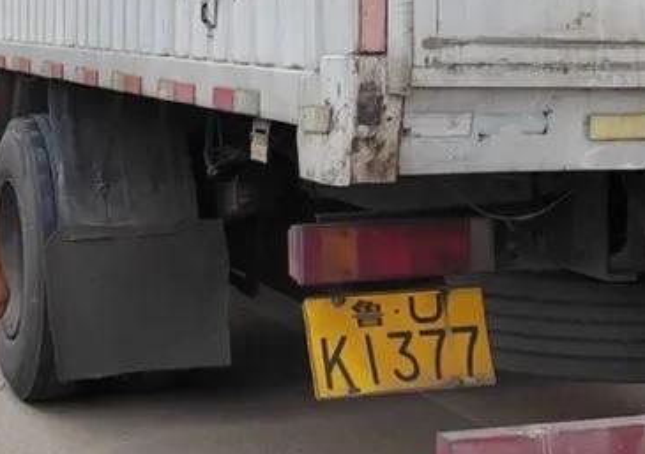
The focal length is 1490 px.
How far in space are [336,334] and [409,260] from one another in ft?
0.88

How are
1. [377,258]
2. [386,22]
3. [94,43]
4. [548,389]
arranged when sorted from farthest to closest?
[548,389]
[94,43]
[377,258]
[386,22]

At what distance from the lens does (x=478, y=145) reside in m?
3.29

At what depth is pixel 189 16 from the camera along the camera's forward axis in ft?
13.9

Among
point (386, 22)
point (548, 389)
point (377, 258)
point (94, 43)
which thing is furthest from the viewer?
point (548, 389)

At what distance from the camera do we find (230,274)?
20.9ft

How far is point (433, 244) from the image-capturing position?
3911mm

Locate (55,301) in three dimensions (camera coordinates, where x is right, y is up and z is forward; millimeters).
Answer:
(-1044, -290, 5867)

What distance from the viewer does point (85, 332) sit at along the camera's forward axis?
19.3 feet

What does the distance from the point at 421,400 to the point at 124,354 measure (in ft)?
4.58

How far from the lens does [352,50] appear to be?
3.18 m

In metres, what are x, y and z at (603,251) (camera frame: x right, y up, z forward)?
(0.78, -0.07, 4.11)

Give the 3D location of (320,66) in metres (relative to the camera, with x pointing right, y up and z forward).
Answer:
(0.00, 0.35, 3.24)

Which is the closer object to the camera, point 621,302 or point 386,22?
point 386,22

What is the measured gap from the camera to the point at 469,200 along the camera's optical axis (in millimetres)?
3934

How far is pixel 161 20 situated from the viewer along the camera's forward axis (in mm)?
4506

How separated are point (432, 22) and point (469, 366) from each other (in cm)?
108

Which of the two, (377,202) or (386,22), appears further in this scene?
(377,202)

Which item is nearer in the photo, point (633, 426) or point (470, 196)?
point (633, 426)

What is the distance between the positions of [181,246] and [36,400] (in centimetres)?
105

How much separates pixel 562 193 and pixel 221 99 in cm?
96

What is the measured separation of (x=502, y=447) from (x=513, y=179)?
92 centimetres

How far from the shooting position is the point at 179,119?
18.7 ft
